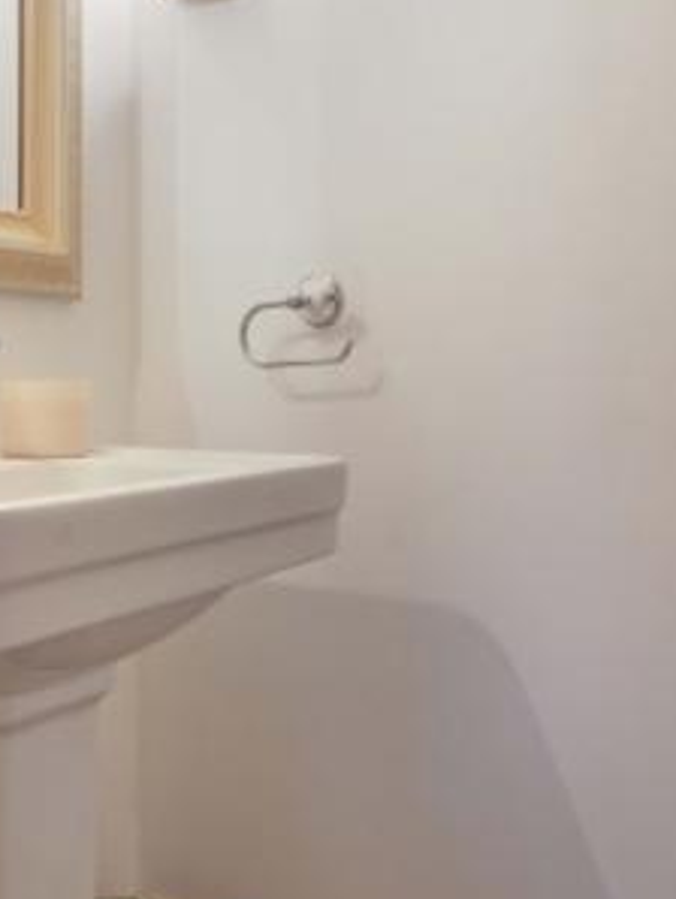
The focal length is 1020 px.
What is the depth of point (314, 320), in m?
1.38
